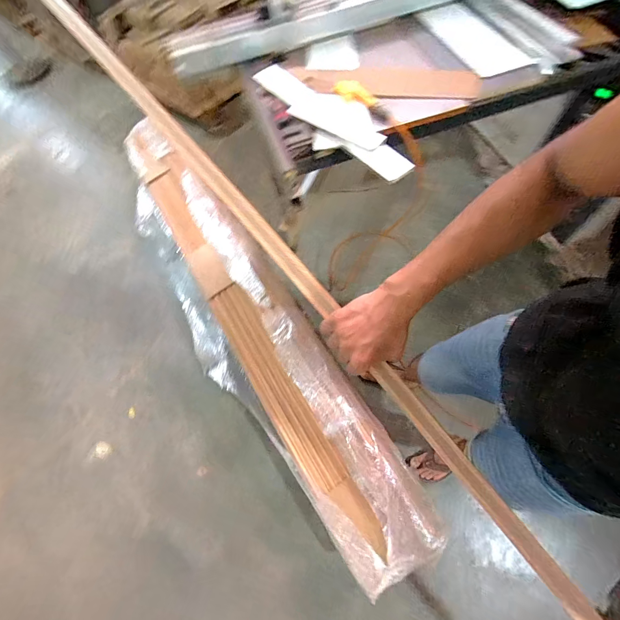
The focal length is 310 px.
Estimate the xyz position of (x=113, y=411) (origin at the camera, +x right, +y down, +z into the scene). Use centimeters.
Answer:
(-87.8, 45.2, 137.5)

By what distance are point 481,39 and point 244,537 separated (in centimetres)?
187.1

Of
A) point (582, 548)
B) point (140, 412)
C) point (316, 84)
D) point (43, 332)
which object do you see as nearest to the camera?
point (316, 84)

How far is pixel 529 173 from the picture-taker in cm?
32.8

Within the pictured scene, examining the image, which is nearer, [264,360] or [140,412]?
[264,360]

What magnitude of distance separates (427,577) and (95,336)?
1702mm

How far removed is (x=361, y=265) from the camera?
1626 millimetres

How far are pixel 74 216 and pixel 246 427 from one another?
1.760m

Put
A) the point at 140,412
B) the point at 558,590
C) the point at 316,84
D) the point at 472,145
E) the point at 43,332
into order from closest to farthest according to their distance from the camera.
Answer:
1. the point at 558,590
2. the point at 316,84
3. the point at 140,412
4. the point at 43,332
5. the point at 472,145

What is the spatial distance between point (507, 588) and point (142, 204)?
7.319 ft

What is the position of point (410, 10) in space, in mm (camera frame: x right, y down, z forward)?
(321, -957, 981)

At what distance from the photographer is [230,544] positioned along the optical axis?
1.146 m

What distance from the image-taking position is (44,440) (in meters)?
1.364

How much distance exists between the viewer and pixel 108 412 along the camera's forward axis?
137.4 cm

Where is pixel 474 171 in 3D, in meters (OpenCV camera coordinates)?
(0.935, -0.787, 1.749)

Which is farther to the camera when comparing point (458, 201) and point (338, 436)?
point (458, 201)

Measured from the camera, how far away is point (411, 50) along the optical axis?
980 mm

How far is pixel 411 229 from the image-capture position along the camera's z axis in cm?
173.2

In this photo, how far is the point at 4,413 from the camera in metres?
1.412

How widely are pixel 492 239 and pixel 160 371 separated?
1462mm

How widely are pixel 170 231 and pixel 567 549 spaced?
6.573ft

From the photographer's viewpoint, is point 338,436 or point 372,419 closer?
point 338,436

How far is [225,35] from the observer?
916 mm
